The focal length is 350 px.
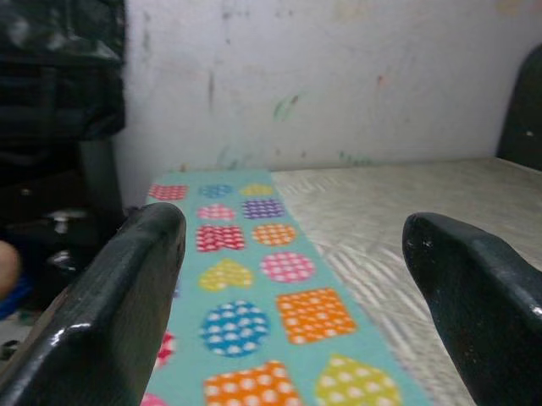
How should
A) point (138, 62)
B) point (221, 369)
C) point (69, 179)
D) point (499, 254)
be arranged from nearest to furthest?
point (499, 254), point (221, 369), point (69, 179), point (138, 62)

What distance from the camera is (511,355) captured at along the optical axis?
0.06 m

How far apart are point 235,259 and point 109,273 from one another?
2.486 ft

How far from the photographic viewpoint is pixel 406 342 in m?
0.59

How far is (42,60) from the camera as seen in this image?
0.85 m

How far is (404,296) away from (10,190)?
1002 millimetres

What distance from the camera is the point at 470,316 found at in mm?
72

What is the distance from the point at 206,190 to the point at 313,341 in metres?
0.72

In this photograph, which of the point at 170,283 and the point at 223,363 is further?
the point at 223,363

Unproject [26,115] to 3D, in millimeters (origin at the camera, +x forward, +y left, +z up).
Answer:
(846, 611, 215)

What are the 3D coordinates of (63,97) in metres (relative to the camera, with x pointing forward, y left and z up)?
(0.860, 0.530, 0.263)

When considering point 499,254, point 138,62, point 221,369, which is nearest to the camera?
point 499,254

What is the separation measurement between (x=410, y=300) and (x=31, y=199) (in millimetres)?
974

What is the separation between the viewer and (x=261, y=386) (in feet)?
1.65

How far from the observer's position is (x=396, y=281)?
0.74 m

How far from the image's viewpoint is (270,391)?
1.628ft

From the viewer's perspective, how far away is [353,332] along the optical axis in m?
0.61

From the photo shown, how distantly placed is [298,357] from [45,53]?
1.16m

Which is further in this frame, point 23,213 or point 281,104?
point 281,104

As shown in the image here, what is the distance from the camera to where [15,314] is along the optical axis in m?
1.06

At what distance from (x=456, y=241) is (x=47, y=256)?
1.19 meters

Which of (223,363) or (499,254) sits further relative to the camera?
(223,363)

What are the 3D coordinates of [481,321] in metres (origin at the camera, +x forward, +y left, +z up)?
(0.068, -0.041, -0.024)
